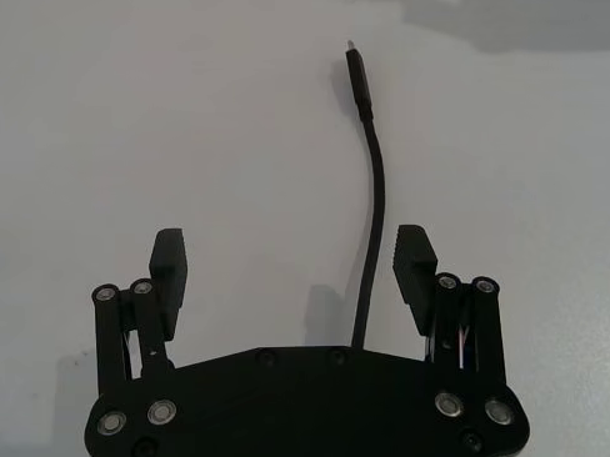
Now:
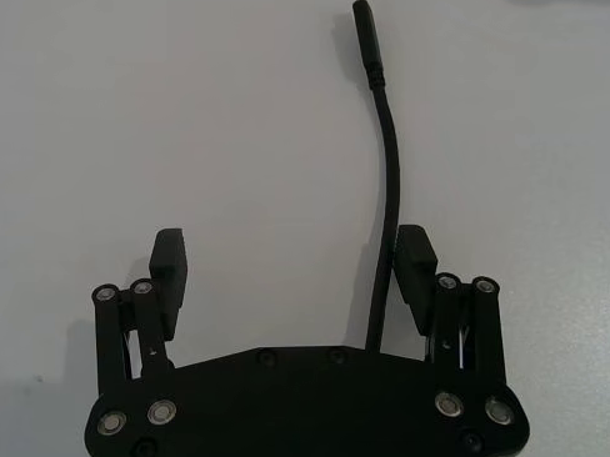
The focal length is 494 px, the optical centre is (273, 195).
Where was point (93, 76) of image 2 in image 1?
[129, 114]
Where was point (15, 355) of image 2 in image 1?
[62, 339]
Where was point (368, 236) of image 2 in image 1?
[357, 246]
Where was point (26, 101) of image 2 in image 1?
[74, 135]
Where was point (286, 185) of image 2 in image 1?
[289, 204]
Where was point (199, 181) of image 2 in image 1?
[215, 200]
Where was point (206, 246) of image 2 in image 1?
[221, 253]
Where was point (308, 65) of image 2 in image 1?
[309, 104]
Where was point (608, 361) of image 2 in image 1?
[563, 352]
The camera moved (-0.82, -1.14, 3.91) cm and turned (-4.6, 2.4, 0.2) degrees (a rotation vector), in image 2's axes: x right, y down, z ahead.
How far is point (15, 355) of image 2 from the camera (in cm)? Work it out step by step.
Match in image 1: (62, 339)
Lens distortion: small
With the camera's turn undone = (62, 339) rotated by (4.6, -2.4, -0.2) degrees = (42, 300)
Disparity in y = 300 - 355 = -55 px
Pixels from centre = 300 - 195 = 105 px
Depth = (focal length * move down - pixels from centre * move ahead) / disparity = (494 * (-1.14) - 105 * 3.91) / (-55) = (-563.16 - 410.55) / (-55) = -973.71 / (-55) = 17.7 cm
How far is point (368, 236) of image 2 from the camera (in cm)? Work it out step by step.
Match in image 1: (357, 246)
Lens distortion: small
With the camera's turn undone = (357, 246) rotated by (4.6, -2.4, -0.2) degrees = (336, 206)
Disparity in x = 336 - 368 = -32 px
Pixels from centre = 336 - 273 = 63 px
Depth = (focal length * move right - pixels from centre * move ahead) / disparity = (494 * (-0.82) - 63 * 3.91) / (-32) = (-405.08 - 246.33) / (-32) = -651.41 / (-32) = 20.4 cm
